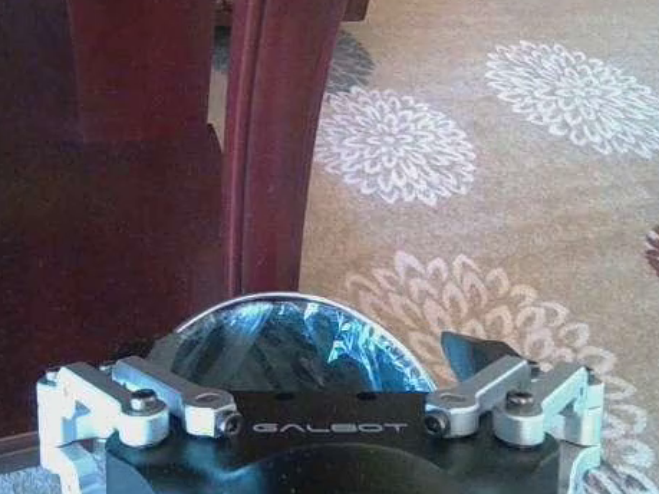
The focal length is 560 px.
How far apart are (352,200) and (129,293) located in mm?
405

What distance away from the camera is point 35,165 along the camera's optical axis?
0.702 metres

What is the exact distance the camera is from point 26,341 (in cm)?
56.2

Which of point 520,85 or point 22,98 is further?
point 520,85

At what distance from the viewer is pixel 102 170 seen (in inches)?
28.62

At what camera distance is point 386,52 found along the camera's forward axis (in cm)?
124.5

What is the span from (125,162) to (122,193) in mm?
55

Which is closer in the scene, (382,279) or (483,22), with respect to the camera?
(382,279)

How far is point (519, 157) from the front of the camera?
1.078 meters

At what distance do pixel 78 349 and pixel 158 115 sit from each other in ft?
1.177

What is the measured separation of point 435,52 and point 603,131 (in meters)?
0.396

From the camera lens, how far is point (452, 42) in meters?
1.337

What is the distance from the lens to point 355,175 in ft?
3.107

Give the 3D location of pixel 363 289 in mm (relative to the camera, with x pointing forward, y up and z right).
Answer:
(795, -58, 47)

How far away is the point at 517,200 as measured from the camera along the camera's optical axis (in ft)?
3.258

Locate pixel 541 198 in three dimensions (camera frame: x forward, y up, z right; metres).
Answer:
(1.010, 0.086, 0.370)

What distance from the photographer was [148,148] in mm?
774

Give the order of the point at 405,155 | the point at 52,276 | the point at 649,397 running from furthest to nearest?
the point at 405,155
the point at 649,397
the point at 52,276

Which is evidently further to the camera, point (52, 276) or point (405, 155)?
point (405, 155)

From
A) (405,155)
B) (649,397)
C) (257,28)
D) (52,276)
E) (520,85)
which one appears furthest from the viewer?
(520,85)

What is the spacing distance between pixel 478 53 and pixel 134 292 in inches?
40.64

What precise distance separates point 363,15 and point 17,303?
2.962 feet

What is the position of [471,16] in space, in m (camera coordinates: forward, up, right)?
(1.450, 0.599, 0.367)
